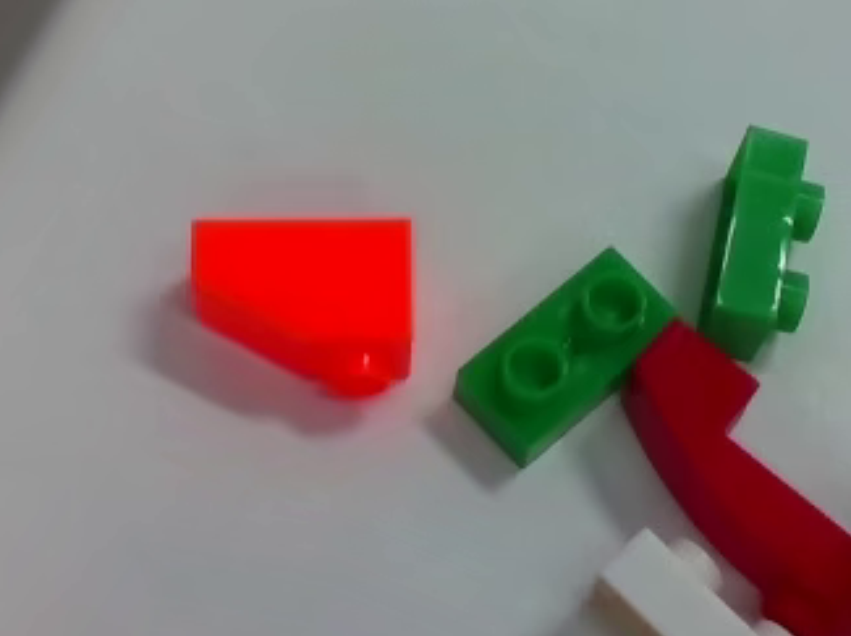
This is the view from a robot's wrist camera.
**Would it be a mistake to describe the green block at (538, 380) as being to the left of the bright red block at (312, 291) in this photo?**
yes

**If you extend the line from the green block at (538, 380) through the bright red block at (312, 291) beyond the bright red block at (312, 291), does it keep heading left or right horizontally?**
left

